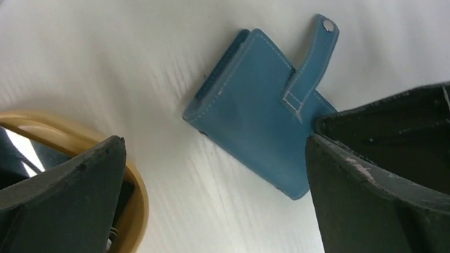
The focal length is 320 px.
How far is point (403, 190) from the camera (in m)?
0.082
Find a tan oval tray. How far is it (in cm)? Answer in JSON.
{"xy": [58, 132], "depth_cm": 17.5}
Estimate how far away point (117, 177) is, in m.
0.135
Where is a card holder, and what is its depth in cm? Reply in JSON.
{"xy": [257, 104], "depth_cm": 20.3}
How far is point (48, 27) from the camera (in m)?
0.179
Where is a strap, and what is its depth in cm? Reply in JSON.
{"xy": [305, 80], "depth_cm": 21.3}
